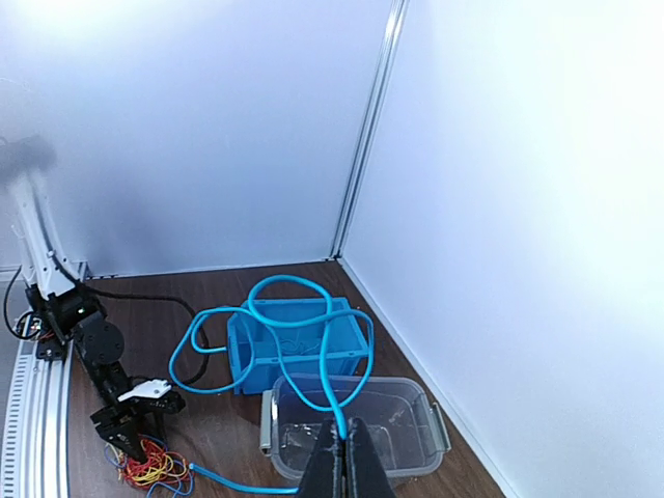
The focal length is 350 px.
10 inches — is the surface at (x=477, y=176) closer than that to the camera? nope
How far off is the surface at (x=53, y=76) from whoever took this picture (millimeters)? ~490 millimeters
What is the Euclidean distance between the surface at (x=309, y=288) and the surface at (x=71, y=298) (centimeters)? ~58.5 centimeters
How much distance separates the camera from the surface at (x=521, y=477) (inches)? ~19.6 inches
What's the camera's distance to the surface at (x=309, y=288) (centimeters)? ~89.5 centimeters
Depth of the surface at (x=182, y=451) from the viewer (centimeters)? ~46.2 centimeters
